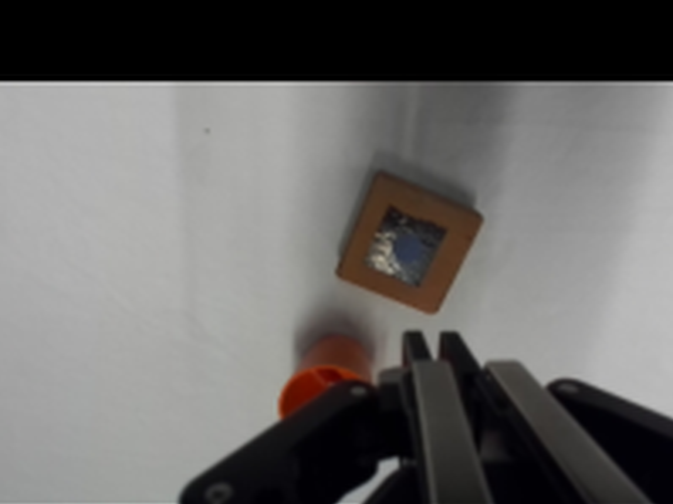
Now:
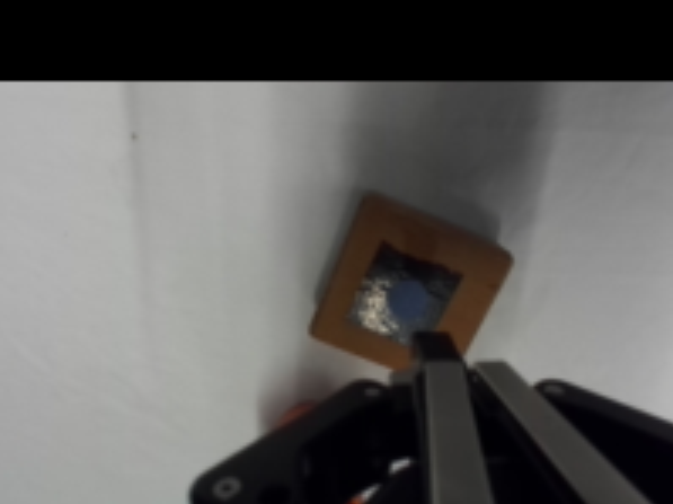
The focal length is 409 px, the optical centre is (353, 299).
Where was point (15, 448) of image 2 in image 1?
[105, 370]
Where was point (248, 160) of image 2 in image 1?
[291, 146]
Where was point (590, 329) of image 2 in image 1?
[544, 274]
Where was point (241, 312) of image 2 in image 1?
[283, 262]
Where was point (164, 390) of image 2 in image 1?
[222, 323]
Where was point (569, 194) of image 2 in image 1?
[527, 171]
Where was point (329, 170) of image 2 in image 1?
[350, 154]
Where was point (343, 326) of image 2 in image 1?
[361, 268]
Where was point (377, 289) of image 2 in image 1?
[385, 240]
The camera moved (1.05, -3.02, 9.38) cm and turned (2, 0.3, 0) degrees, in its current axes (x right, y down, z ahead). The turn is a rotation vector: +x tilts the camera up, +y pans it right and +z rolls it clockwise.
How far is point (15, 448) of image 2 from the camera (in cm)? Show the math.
Same point in image 1: (105, 370)
Lens distortion: small
Without the rotation = (105, 370) rotated by (-2, -0.3, 0) degrees = (100, 385)
Disparity in x = 100 - 15 = 85 px
Pixels from centre = 100 - 353 = -253 px
Depth = (focal length * move right - pixels from centre * move ahead) / disparity = (409 * 1.05 - (-253) * 9.38) / 85 = (429.45 - (-2373.14)) / 85 = 2802.59 / 85 = 33.0 cm
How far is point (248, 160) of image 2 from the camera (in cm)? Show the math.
Same point in image 1: (291, 146)
Lens distortion: small
Without the rotation = (291, 146) rotated by (-2, -0.3, 0) degrees = (290, 162)
Disparity in x = 290 - 248 = 42 px
Pixels from centre = 290 - 353 = -63 px
Depth = (focal length * move right - pixels from centre * move ahead) / disparity = (409 * 1.05 - (-63) * 9.38) / 42 = (429.45 - (-590.94)) / 42 = 1020.39 / 42 = 24.3 cm
